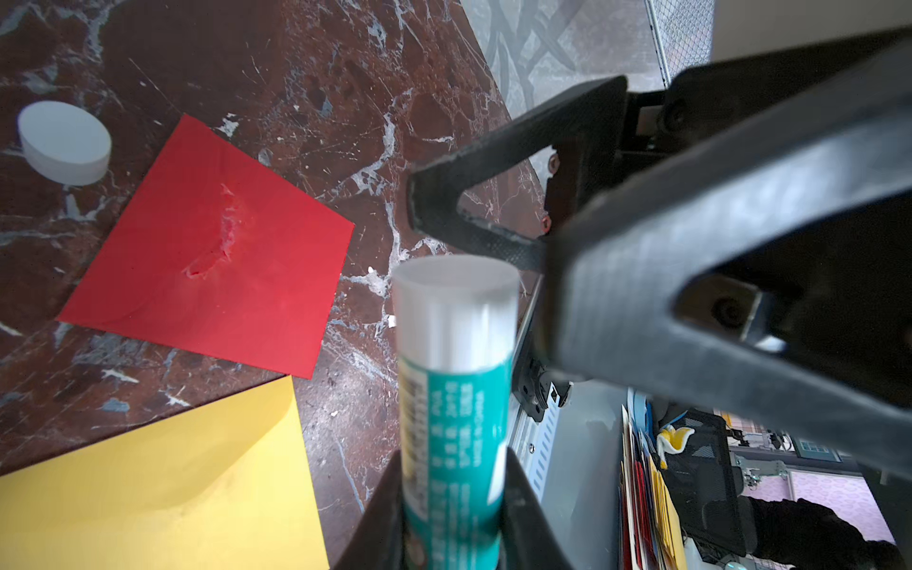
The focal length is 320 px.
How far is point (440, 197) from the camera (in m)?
0.087
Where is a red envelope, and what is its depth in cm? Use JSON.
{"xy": [213, 271], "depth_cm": 16.9}
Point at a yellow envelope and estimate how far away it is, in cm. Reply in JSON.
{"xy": [191, 491], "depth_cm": 14.8}
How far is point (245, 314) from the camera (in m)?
0.177
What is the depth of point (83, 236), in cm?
13.9
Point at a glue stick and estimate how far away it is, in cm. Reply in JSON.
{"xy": [457, 501], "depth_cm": 5.9}
